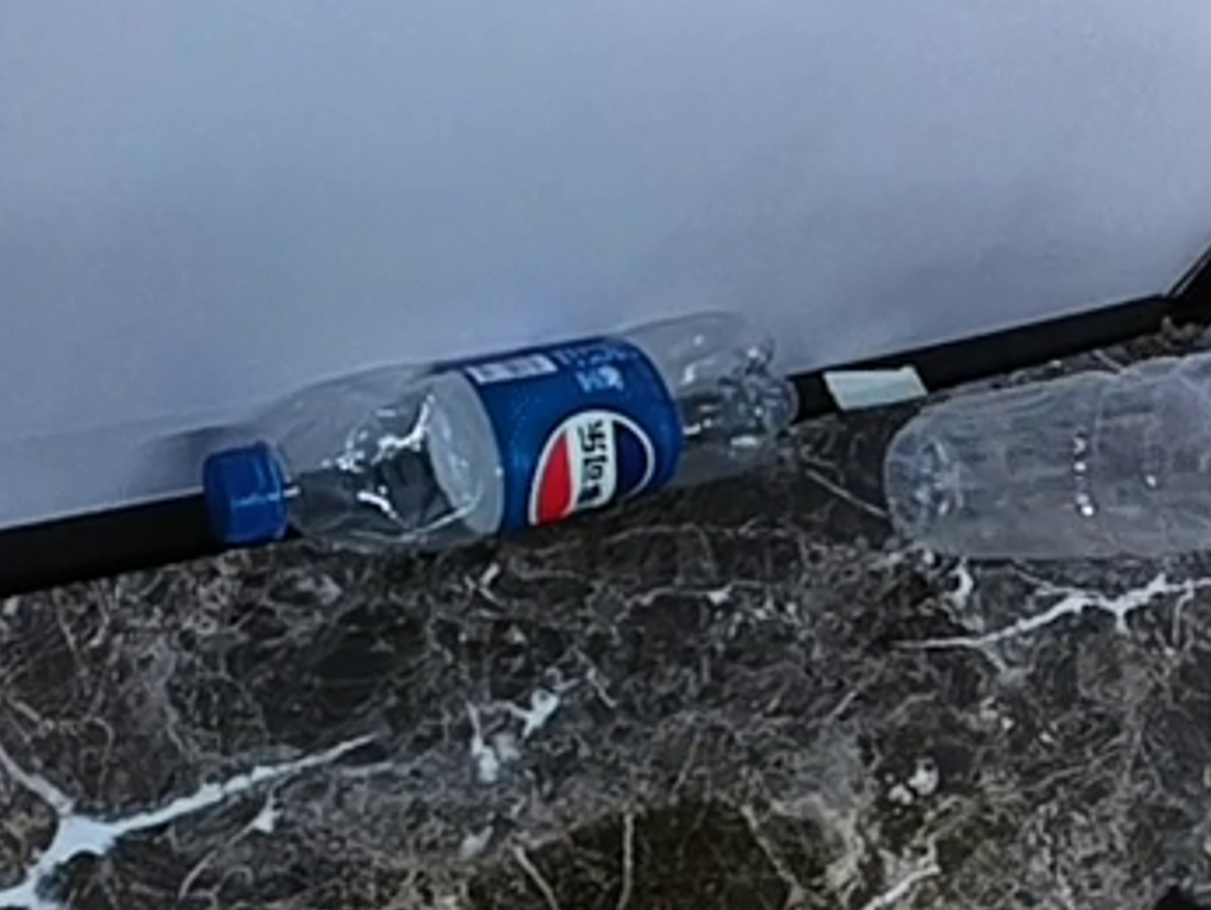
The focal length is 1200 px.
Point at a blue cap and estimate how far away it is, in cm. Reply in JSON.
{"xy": [246, 484], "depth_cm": 37.2}
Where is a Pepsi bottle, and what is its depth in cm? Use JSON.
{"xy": [418, 453], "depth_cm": 39.4}
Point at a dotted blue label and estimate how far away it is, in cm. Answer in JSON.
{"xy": [589, 425], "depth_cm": 42.8}
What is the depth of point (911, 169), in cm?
49.9
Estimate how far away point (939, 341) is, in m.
0.66
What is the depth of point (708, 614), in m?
0.46
